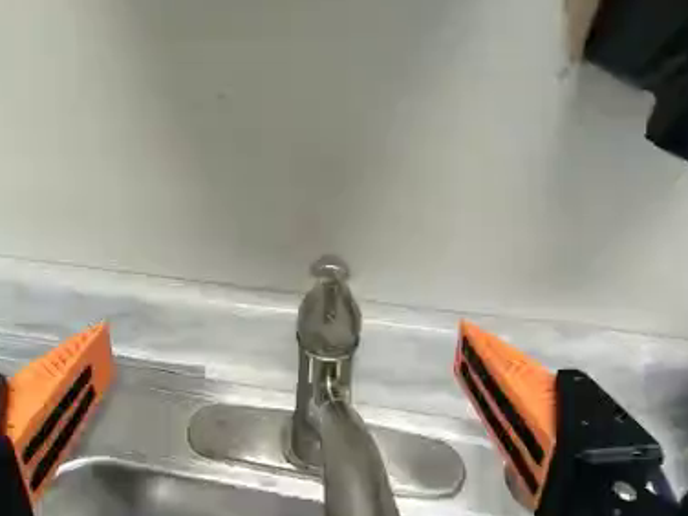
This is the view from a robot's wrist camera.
the faucet lever located at (328,311) depth (from camera) (meters) = 0.306
distant one of the point at (462,81), the point at (630,220) = point at (630,220)
distance from camera to the point at (365,21) (meters) = 0.293
measured depth of the point at (674,328) (meters) = 0.455
range to the point at (26,333) (meters) = 0.478
distance camera to the point at (196,244) (meters) = 0.425
